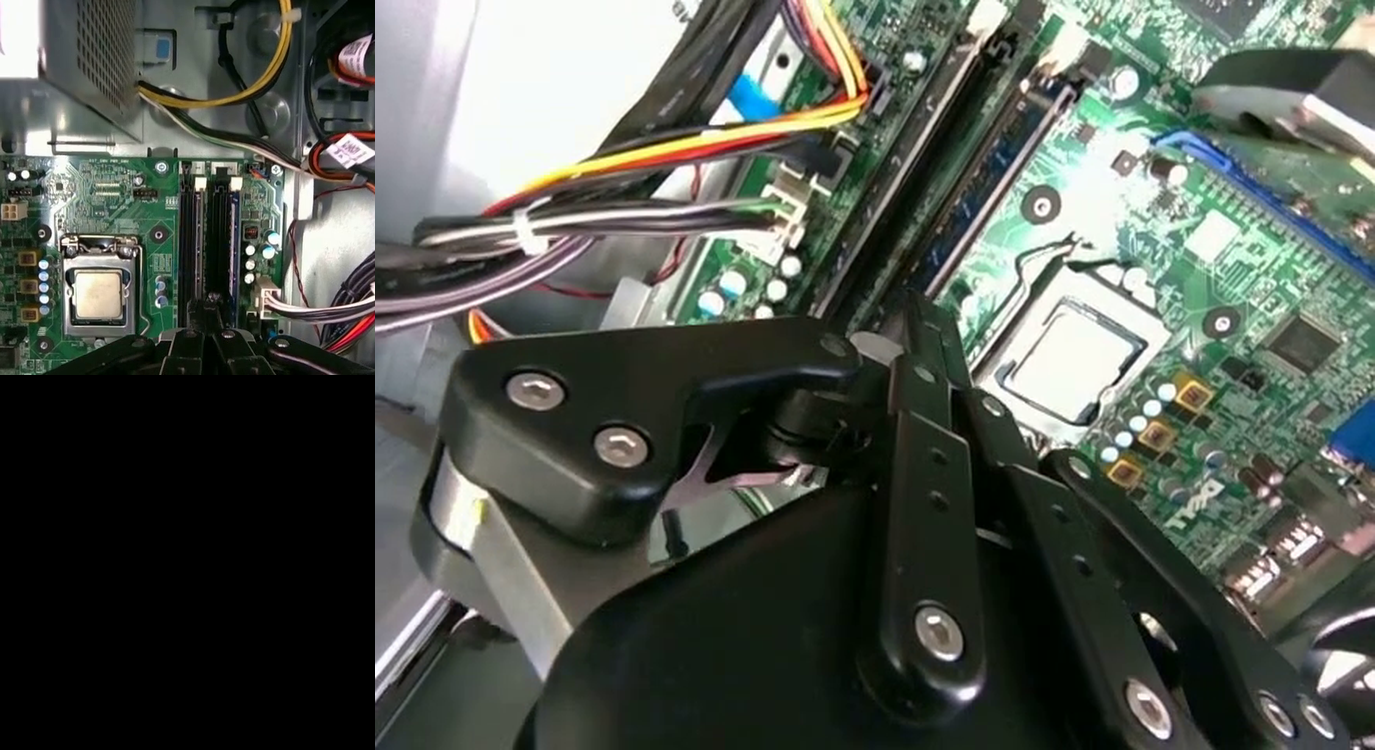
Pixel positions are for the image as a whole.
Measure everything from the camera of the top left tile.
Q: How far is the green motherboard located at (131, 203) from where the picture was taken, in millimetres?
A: Approximately 198 mm.
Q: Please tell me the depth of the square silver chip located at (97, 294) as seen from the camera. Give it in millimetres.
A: Approximately 195 mm.
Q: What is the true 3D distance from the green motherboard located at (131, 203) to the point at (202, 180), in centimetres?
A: Approximately 5 cm.
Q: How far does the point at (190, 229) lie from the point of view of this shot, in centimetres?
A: Approximately 20 cm.
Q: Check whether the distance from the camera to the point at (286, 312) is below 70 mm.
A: No.
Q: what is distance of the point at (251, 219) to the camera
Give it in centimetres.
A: Approximately 20 cm.
